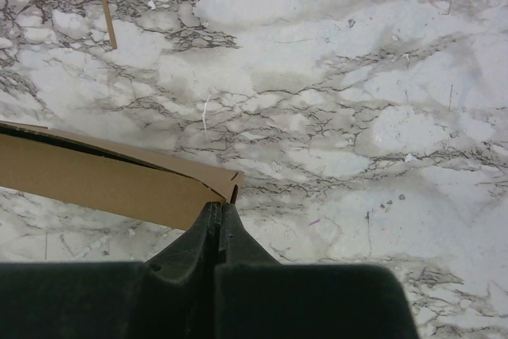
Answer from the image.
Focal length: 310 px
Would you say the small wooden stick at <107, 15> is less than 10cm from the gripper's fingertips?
No.

